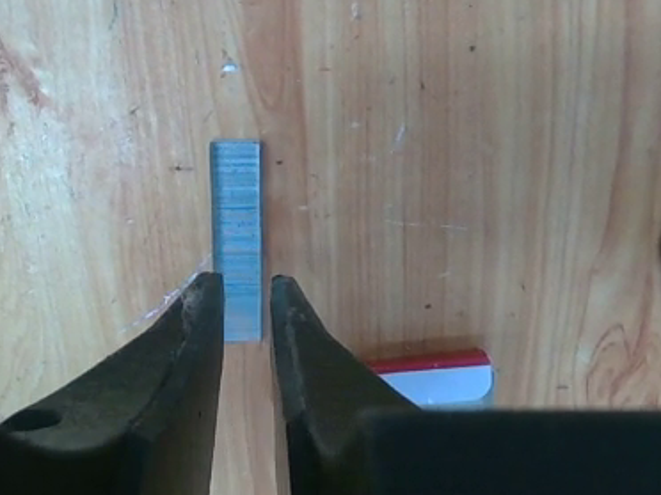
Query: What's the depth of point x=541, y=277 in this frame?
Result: 0.196 metres
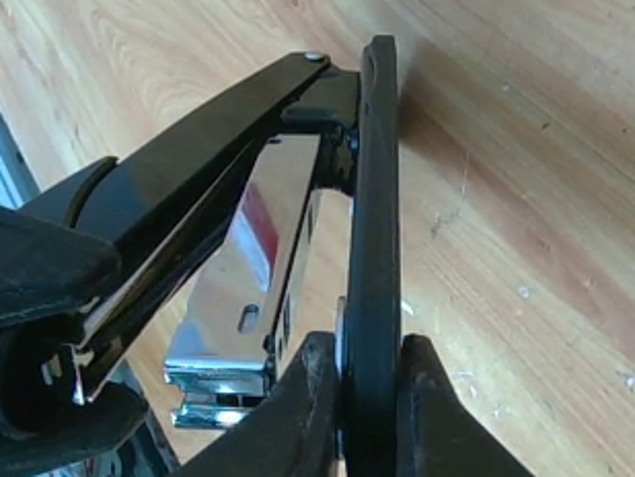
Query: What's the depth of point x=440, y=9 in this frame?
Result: 0.233 metres
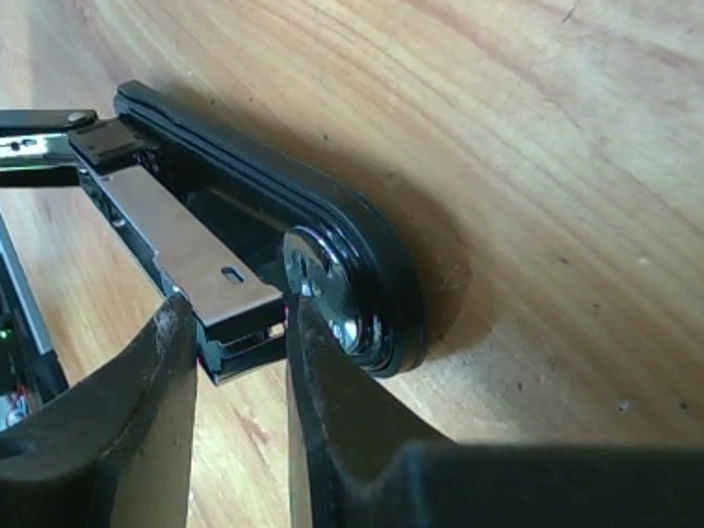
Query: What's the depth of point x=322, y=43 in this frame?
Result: 0.161 metres
